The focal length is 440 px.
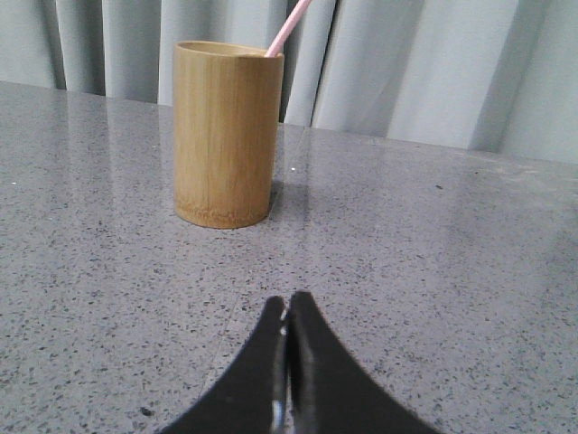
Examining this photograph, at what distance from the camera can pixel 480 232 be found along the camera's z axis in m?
0.394

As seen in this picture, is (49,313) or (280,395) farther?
(49,313)

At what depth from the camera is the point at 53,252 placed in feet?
0.948

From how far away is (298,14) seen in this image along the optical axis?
1.103ft

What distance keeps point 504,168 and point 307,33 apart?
12.70 inches

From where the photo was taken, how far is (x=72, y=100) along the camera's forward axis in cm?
64.6

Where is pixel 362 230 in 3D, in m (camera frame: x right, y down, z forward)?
(0.064, 0.020, 0.372)

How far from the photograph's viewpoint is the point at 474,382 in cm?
22.7

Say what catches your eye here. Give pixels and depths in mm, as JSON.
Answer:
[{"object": "cylinder", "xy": [226, 135], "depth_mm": 310}, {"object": "chopstick", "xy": [289, 27], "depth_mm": 337}]

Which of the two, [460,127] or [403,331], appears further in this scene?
[460,127]

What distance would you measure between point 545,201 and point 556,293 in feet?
0.695

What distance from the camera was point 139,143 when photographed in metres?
0.514

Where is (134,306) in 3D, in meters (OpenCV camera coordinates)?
(-0.085, 0.056, 0.250)

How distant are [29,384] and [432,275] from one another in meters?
0.250

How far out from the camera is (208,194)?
330 mm

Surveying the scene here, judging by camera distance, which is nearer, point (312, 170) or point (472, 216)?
point (472, 216)

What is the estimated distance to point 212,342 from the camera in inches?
9.10

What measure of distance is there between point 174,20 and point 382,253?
0.492 m
